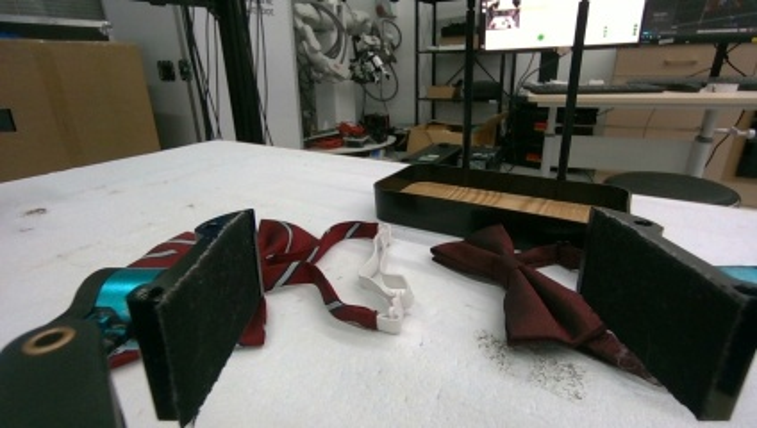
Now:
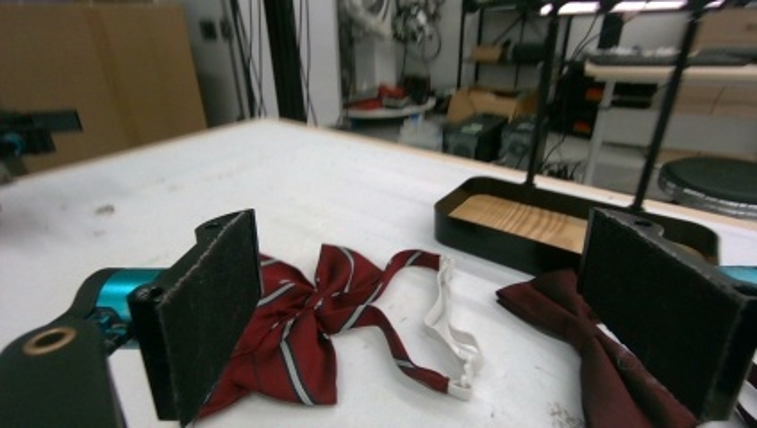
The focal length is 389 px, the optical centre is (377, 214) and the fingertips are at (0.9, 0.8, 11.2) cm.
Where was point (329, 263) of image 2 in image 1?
[267, 234]
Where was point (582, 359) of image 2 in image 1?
[507, 290]
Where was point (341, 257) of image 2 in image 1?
[280, 228]
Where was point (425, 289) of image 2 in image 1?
[363, 255]
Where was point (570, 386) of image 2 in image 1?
[497, 316]
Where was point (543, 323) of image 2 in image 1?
[473, 268]
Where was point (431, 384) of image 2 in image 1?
[360, 322]
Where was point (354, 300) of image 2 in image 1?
[288, 258]
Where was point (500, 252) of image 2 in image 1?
[440, 223]
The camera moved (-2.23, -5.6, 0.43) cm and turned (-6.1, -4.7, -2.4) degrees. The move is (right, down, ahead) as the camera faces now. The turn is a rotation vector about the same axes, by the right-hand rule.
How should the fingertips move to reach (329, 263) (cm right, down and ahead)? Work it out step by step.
In image 1: (267, 234)
Lens distortion: small
With the camera's turn undone = (267, 234) rotated by (6.1, 4.7, 2.4) degrees = (301, 189)
Disparity in y = 189 − 263 = -74 px
Pixels from centre = 189 − 214 = -25 px
Depth = (focal length × move down − pixels from centre × move ahead) ÷ disparity = (389 × (-5.6) − (-25) × 0.43) ÷ (-74) = (-2178.4 − (-10.75)) ÷ (-74) = -2167.65 ÷ (-74) = 29.3 cm
Right of the camera = (x − centre x) × depth ÷ focal length = (329 − 377) × 29.3 ÷ 389 = -3.6 cm
Down from the camera = (y − centre y) × depth ÷ focal length = (263 − 214) × 29.3 ÷ 389 = 3.7 cm
Offset = (right, down, depth) − fingertips = (-3.6, 3.7, 29.3) − (0.9, 0.8, 11.2) = (-4.5, 2.9, 18.1) cm
Would the fingertips close on that exact spot? no
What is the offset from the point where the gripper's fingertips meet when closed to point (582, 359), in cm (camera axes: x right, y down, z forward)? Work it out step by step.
In image 1: (507, 290)
Lens distortion: small
With the camera's turn undone = (507, 290) rotated by (6.1, 4.7, 2.4) degrees = (539, 255)
Disparity in y = 255 − 359 = -104 px
Pixels from centre = 255 − 214 = 41 px
Depth = (focal length × move down − pixels from centre × move ahead) ÷ disparity = (389 × (-5.6) − 41 × 0.43) ÷ (-104) = (-2178.4 − 17.63) ÷ (-104) = -2196.03 ÷ (-104) = 21.1 cm
Right of the camera ≈ 11.2 cm
Down from the camera ≈ 8.0 cm
Offset = (right, down, depth) − fingertips = (11.2, 8.0, 21.1) − (0.9, 0.8, 11.2) = (10.3, 7.2, 9.9) cm
Would the fingertips close on that exact spot? no
